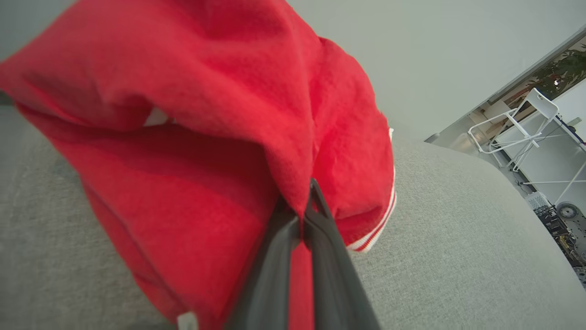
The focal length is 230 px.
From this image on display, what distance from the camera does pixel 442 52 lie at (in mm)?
593

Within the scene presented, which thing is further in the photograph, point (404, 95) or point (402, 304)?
point (404, 95)

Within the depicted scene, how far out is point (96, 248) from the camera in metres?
0.111

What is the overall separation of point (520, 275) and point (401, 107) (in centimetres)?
56.6

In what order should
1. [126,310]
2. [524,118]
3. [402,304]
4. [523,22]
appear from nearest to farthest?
[126,310]
[402,304]
[523,22]
[524,118]

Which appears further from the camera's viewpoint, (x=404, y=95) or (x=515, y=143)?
(x=515, y=143)

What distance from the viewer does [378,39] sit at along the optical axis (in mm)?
511

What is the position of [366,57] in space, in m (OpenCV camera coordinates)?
(0.181, -0.261, 0.543)

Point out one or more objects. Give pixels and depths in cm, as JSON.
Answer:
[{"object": "seat", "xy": [458, 238], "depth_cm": 26.3}, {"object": "white chair", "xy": [518, 128], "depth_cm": 220.5}]

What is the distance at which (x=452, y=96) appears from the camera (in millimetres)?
765

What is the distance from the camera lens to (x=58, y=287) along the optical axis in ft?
0.323

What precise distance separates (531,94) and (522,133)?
410 millimetres

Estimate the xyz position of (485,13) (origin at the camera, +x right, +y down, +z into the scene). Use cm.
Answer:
(47.1, -36.7, 51.9)

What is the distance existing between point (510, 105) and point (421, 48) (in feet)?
8.968

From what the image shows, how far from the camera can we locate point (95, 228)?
0.116 meters

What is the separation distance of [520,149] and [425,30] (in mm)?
2911

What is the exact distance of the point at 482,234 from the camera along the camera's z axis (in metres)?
0.303

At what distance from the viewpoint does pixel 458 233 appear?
0.271 metres
